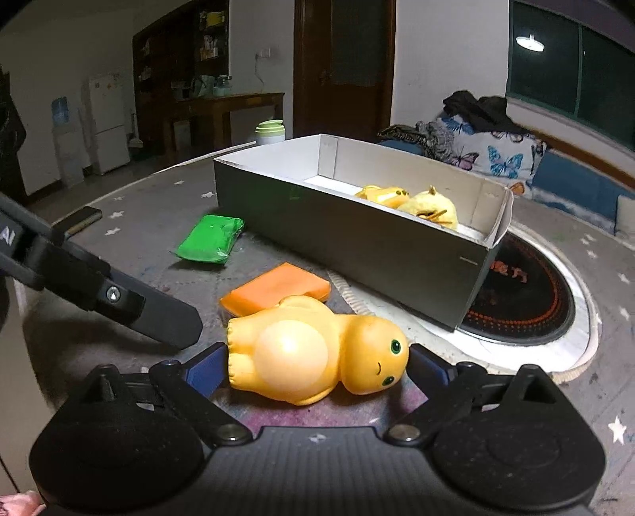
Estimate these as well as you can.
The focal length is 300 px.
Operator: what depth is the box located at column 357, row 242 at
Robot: 9 in.
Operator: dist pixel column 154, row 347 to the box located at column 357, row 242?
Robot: 6 in.
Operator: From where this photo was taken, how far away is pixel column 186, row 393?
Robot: 3 in.
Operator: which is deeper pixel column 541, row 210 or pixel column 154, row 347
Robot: Pixel column 541, row 210.
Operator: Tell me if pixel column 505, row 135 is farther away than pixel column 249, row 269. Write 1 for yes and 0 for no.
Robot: 1
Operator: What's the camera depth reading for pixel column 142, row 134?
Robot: 138 in.
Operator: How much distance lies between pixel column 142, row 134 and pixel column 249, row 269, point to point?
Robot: 183 in.
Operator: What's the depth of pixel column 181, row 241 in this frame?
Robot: 11 in.
